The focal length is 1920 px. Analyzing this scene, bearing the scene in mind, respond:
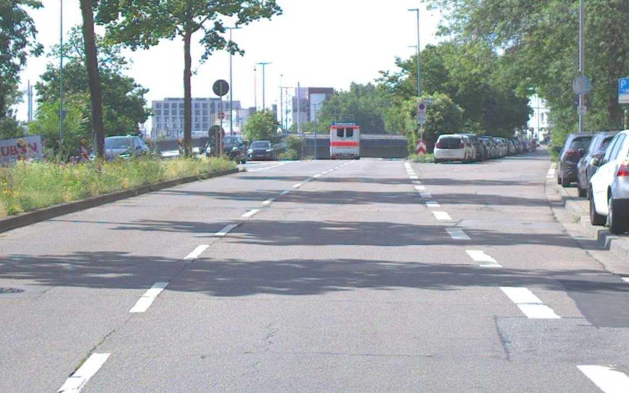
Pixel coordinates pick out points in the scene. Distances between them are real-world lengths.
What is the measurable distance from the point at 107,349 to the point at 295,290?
5.11 meters

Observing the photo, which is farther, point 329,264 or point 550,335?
point 329,264

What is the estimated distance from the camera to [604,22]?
76.3 metres

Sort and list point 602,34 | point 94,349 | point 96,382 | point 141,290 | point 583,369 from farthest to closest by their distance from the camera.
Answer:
point 602,34 > point 141,290 > point 94,349 > point 583,369 > point 96,382

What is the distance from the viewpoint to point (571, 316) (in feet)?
52.0

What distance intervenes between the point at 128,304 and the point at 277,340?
10.0 ft

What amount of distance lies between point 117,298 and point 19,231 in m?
10.9

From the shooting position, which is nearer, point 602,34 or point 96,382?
point 96,382

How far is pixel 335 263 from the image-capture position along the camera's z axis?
2192cm

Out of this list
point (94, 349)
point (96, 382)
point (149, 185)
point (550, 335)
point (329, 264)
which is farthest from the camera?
point (149, 185)

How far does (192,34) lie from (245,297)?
49.1 meters

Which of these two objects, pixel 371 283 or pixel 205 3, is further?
pixel 205 3

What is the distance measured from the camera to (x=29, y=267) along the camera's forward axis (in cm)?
2067

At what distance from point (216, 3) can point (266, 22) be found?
7.91 feet

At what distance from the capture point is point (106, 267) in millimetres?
20756

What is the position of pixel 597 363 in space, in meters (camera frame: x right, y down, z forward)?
(1.89, 1.11, 12.86)

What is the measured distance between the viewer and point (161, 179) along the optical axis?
153 ft

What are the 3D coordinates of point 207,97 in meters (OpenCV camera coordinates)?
(-3.53, -3.25, 63.23)

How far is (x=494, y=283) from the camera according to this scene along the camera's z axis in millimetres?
19115

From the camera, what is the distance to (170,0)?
61.1 metres

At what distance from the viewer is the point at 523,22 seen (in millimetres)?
79678

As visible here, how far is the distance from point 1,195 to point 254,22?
32.0 m

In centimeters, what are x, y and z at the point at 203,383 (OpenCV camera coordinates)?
(-67, 112, 1161)
